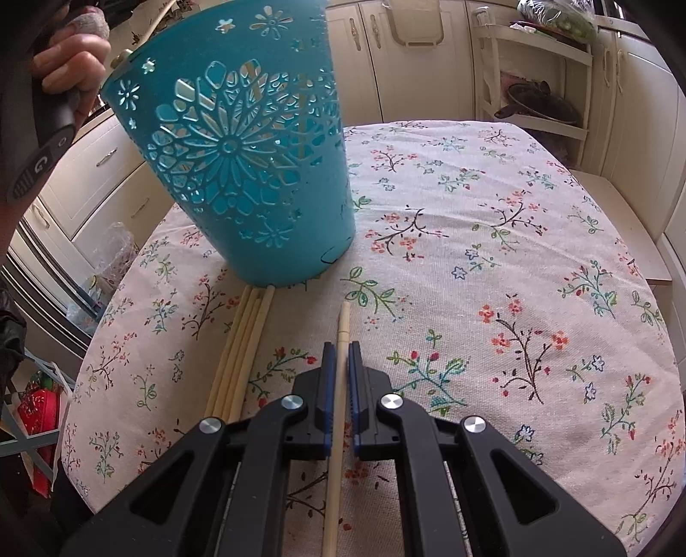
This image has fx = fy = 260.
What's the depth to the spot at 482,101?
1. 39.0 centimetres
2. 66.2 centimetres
2
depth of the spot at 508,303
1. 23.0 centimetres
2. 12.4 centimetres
2
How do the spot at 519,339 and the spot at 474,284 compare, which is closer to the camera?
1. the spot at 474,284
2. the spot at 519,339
2
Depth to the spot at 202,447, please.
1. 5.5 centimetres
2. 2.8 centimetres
1
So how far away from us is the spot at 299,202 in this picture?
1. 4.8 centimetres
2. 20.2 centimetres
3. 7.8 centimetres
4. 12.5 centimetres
4
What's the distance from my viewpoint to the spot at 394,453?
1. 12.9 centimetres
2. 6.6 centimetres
2
